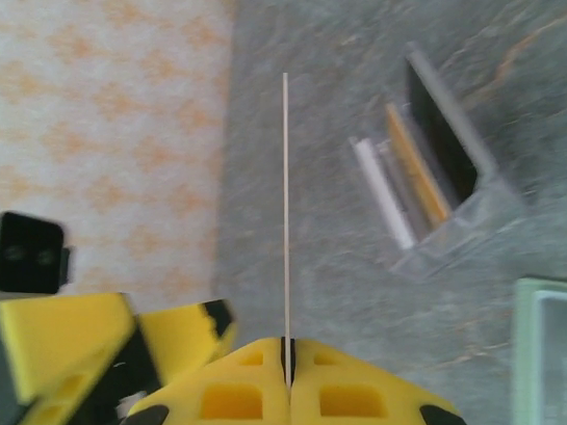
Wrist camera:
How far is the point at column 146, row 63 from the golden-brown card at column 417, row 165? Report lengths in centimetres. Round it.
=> Roughly 55 centimetres
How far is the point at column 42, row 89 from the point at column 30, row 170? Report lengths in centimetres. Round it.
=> Roughly 12 centimetres
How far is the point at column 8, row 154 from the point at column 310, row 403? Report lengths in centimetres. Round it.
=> Roughly 63 centimetres
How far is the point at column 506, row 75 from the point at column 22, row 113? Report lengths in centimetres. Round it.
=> Roughly 59 centimetres
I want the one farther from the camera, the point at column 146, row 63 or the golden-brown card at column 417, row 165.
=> The point at column 146, row 63
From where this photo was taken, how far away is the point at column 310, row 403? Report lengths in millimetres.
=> Roughly 64 millimetres
